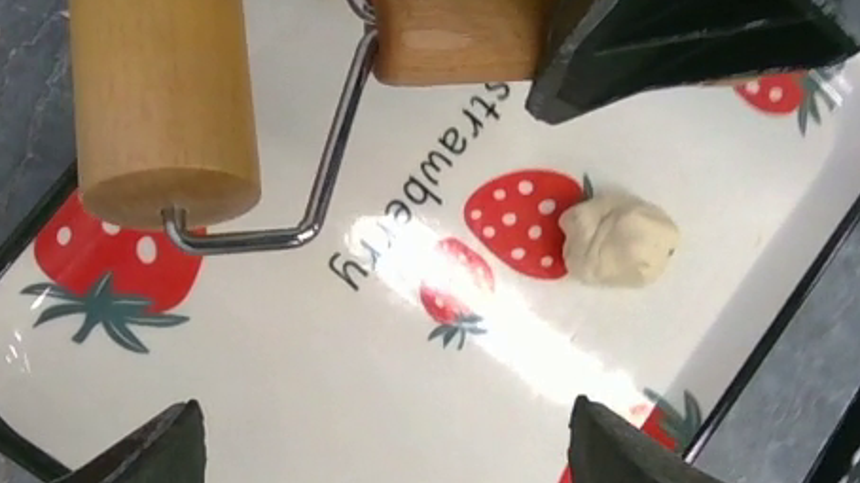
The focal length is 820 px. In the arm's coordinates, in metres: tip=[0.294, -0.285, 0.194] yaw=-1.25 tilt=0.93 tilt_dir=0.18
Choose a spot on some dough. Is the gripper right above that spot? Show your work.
Dough: pixel (618, 237)
Spot straight below the gripper: (308, 381)
Offset right in the picture ≈ 0.119 m
Offset up in the picture ≈ 0.055 m
Picture right, in the arm's axes = (cos(yaw), sin(yaw)) = (cos(-1.25), sin(-1.25)) = (0.315, -0.949)
Picture up, in the arm's axes = (-sin(yaw), cos(yaw)) = (0.949, 0.315)
Move = offset right · picture right + offset up · picture up = 0.119 · (0.315, -0.949) + 0.055 · (0.949, 0.315) = (0.090, -0.096) m
New position = tip + move = (0.294, -0.285) + (0.090, -0.096) = (0.384, -0.381) m
Distance to move = √(0.090² + (-0.096)²) = 0.132 m
Lined up (within 0.02 m)? 0.132 ≥ 0.02, so no
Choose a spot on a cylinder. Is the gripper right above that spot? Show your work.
Cylinder: pixel (150, 42)
Spot straight below the gripper: (308, 381)
Offset right in the picture ≈ -0.045 m
Offset up in the picture ≈ 0.077 m
Picture right, in the arm's axes = (cos(yaw), sin(yaw)) = (cos(-1.25), sin(-1.25)) = (0.315, -0.949)
Picture up, in the arm's axes = (-sin(yaw), cos(yaw)) = (0.949, 0.315)
Move = offset right · picture right + offset up · picture up = -0.045 · (0.315, -0.949) + 0.077 · (0.949, 0.315) = (0.059, 0.067) m
New position = tip + move = (0.294, -0.285) + (0.059, 0.067) = (0.353, -0.218) m
Distance to move = √(0.059² + 0.067²) = 0.089 m
Lined up (within 0.02 m)? 0.089 ≥ 0.02, so no
